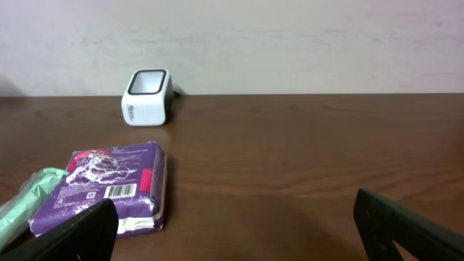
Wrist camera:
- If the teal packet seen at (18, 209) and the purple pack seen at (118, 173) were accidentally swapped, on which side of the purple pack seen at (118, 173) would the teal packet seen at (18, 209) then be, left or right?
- Right.
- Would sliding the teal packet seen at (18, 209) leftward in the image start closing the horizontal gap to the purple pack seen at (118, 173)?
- No.
